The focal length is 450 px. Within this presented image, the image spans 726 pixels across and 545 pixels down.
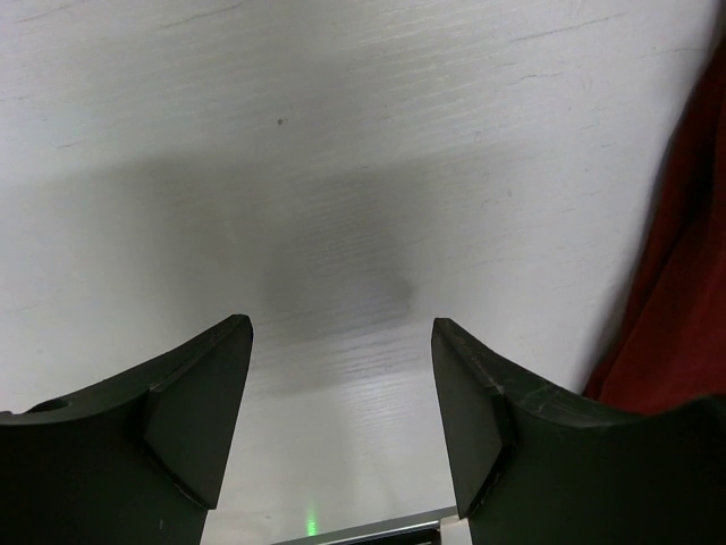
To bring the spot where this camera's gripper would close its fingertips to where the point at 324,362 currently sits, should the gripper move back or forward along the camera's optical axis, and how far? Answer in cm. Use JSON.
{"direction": "forward", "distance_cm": 4.2}

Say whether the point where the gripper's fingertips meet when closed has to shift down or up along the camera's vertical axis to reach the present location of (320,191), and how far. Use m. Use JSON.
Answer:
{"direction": "up", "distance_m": 0.043}

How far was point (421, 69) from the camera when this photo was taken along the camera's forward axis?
4.60 inches

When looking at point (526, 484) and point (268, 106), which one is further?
point (268, 106)

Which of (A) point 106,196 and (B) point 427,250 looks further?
(B) point 427,250

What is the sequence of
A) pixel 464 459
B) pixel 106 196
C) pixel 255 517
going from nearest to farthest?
pixel 464 459
pixel 106 196
pixel 255 517

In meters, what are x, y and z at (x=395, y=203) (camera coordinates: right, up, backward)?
(0.013, 0.023, -0.143)

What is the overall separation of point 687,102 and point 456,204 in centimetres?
7.3

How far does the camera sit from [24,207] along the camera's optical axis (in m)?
0.129

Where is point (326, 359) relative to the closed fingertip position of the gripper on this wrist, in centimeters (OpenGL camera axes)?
(-0.7, -1.8, -4.1)

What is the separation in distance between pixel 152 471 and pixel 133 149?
8.5cm

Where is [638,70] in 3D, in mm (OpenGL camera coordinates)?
(79, 58, -123)

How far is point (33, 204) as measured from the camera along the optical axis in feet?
0.423

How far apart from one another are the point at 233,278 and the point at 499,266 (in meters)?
0.097

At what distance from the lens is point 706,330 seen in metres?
0.170

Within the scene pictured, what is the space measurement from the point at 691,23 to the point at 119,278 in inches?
7.27

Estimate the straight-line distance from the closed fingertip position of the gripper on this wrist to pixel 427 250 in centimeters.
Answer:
4.1

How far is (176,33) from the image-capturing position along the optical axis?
0.105 metres

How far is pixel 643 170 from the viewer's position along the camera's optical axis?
0.477 feet

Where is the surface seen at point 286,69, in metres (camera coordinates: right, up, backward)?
(-0.017, 0.053, -0.113)

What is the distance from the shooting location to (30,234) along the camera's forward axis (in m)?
0.135

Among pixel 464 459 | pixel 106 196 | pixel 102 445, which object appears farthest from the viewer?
pixel 106 196

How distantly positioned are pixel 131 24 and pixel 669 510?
130mm

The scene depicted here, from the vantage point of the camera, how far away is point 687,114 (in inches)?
5.25

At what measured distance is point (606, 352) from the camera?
8.27 inches

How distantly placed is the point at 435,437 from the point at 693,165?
0.175 metres

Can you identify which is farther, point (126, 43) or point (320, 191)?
point (320, 191)
